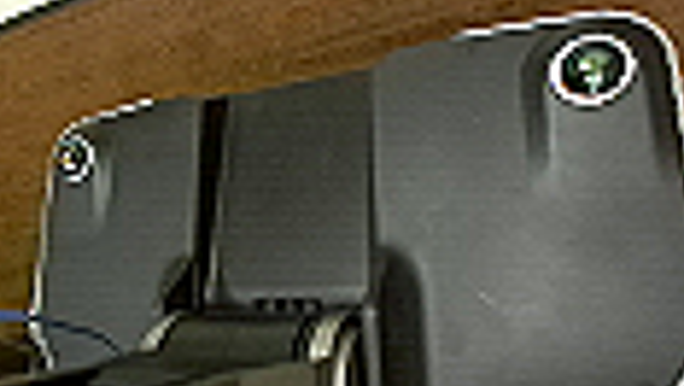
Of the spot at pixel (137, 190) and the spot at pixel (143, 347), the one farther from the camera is the spot at pixel (137, 190).
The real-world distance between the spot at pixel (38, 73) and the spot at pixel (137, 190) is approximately 58.8 cm.
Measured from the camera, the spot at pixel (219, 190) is 56.3 cm away.
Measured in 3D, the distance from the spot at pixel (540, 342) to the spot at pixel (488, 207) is 10.8 cm.
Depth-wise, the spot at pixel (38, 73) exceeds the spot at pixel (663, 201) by 56.6 cm.
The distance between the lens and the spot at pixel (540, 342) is 40.6 cm.
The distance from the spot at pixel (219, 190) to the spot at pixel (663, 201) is 39.6 cm.
